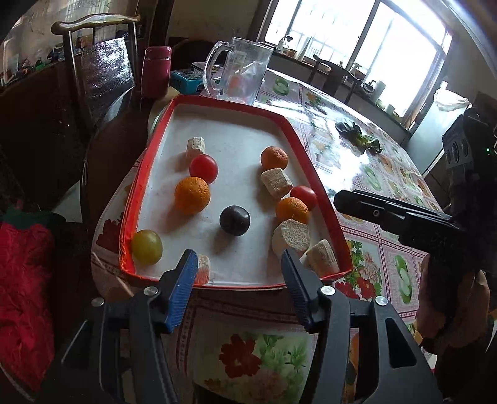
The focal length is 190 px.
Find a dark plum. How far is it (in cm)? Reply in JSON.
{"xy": [234, 220], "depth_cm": 16.7}
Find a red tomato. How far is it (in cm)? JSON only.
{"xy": [202, 169], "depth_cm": 19.0}
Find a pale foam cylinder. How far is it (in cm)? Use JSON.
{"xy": [196, 147], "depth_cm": 21.1}
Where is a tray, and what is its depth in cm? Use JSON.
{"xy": [146, 173], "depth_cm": 17.4}
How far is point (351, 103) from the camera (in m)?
1.323
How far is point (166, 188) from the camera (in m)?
0.191
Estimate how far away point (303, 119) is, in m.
0.425
